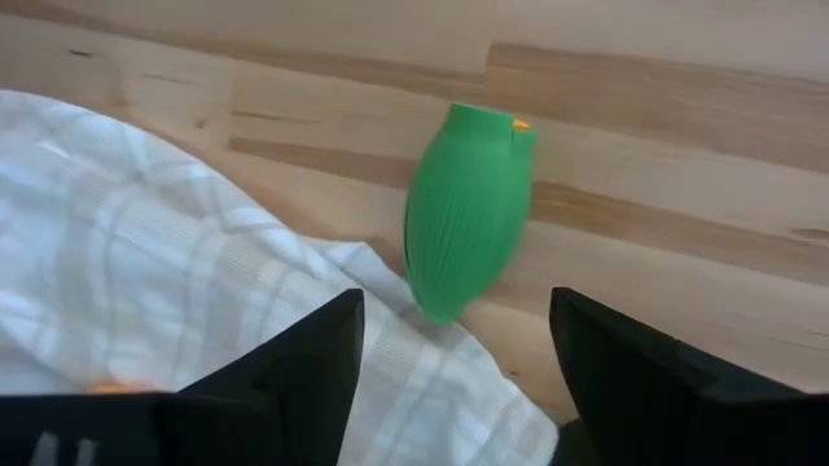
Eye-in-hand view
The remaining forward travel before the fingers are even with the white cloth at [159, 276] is 0.080 meters.
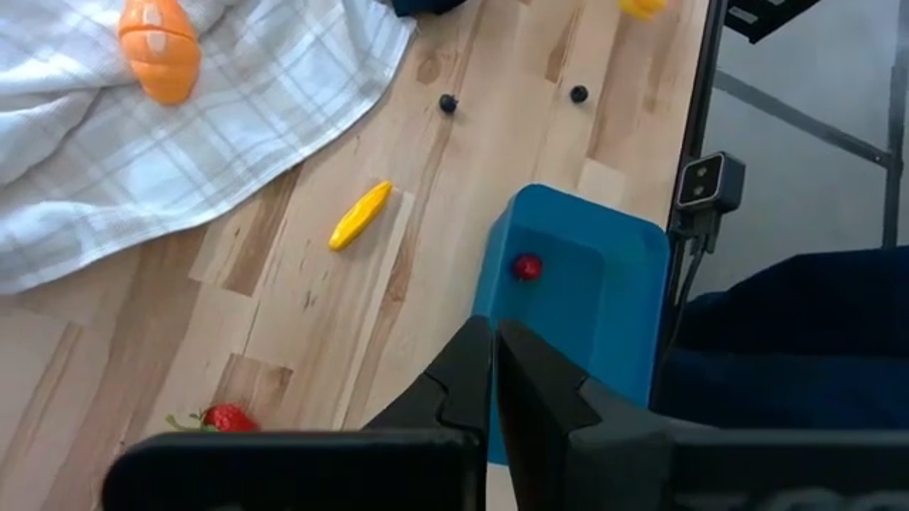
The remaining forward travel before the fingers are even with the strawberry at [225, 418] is 0.149 meters.
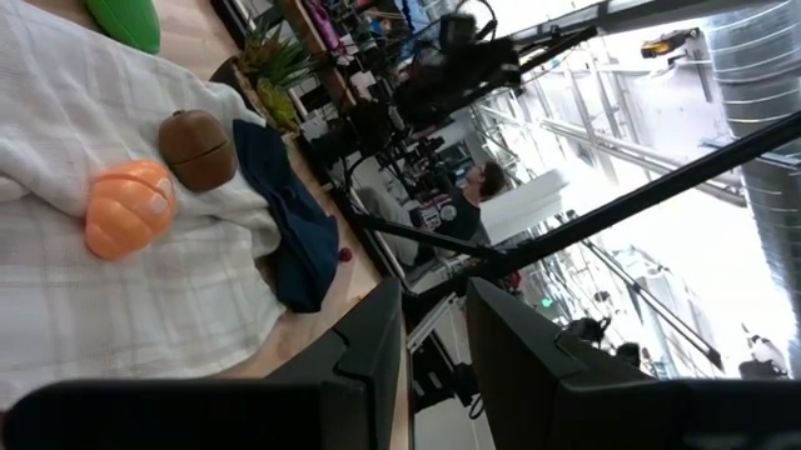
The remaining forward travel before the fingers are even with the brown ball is 0.226 meters.
